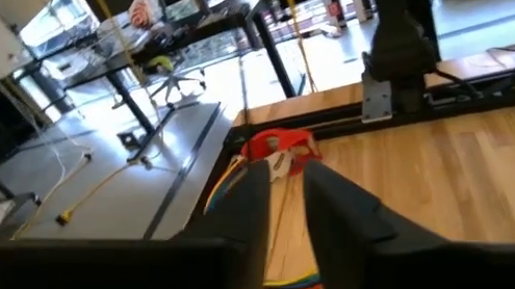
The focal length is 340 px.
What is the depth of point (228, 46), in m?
3.616
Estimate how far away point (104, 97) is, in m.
4.339
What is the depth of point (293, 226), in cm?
49.8
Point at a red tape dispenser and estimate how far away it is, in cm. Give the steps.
Pixel: (281, 146)
Endpoints: (270, 129), (289, 175)
Size in the image = sqrt((289 - 270)^2 + (175 - 129)^2) = 50 px
True size ≈ 9.1 cm
Depth = focal length * true size / size in the image = 340 * 9.1 / 50 = 61.9 cm
